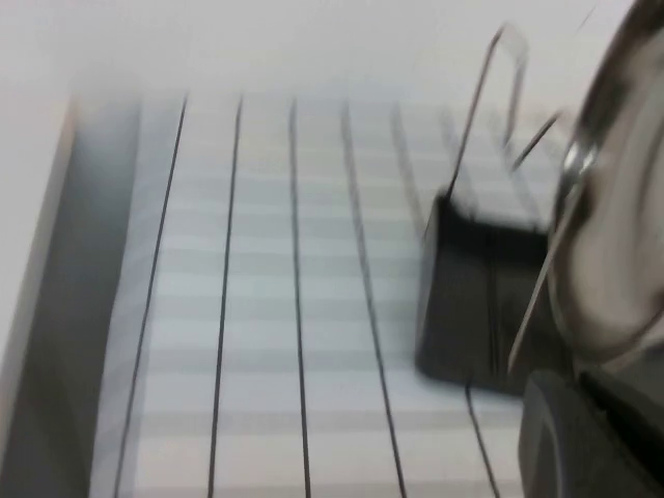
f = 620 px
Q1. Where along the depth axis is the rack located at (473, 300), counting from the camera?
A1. Roughly 45.9 cm.

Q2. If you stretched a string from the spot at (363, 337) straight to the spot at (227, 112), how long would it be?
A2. Roughly 31.0 cm.

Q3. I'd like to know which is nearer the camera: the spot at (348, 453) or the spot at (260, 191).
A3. The spot at (348, 453).

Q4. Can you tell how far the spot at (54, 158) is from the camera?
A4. Roughly 56.5 cm.

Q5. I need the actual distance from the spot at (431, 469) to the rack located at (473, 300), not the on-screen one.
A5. Roughly 14.5 cm.

